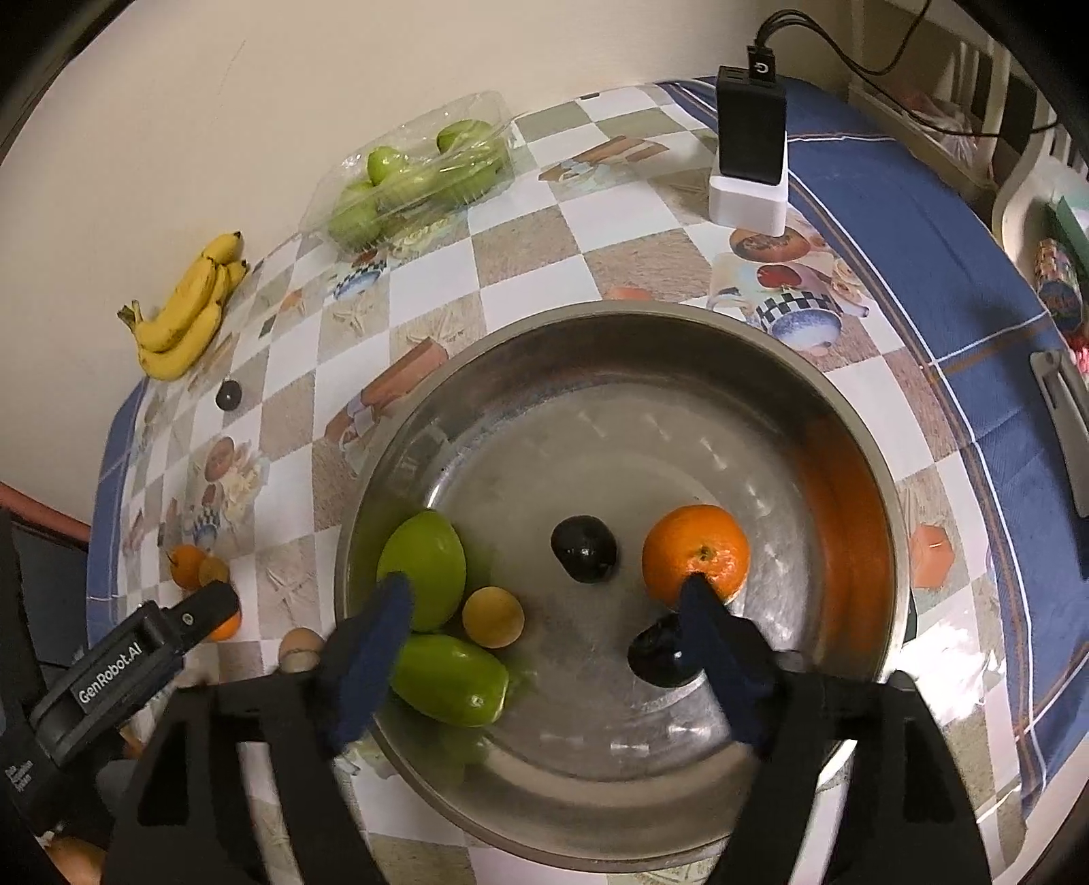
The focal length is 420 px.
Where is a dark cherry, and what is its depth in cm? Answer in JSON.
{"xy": [584, 545], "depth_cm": 15.4}
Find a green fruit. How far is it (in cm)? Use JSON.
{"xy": [425, 548], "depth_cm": 16.6}
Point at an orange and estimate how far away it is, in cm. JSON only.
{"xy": [689, 539], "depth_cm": 13.2}
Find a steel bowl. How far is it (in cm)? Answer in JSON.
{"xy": [625, 413], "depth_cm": 18.8}
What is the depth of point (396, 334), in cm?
25.2
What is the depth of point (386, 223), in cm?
28.3
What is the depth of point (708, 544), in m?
0.130
